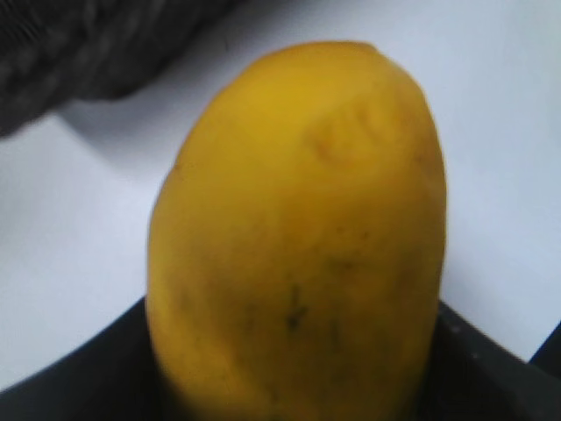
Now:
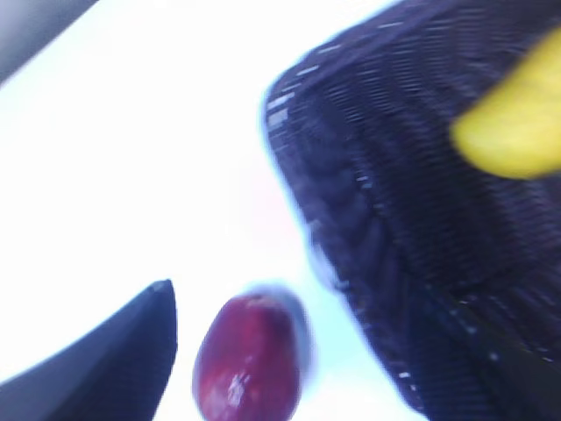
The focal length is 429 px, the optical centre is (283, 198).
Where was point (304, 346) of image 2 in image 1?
out of view
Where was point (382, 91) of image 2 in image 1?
out of view
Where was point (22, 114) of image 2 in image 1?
out of view
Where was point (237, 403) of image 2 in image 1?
out of view
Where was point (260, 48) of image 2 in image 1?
out of view
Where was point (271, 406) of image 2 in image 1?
out of view
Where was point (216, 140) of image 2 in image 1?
out of view
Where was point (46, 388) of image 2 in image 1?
on the gripper
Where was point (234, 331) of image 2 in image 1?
out of view
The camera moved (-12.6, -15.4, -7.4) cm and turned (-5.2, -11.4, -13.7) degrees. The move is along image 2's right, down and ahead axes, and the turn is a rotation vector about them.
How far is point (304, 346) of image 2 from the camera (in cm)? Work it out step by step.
Same point in image 1: out of view, so can't triangulate
Depth by eye ≈ 31.7 cm
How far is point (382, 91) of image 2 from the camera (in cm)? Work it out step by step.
Same point in image 1: out of view, so can't triangulate
Depth by eye ≈ 26.4 cm
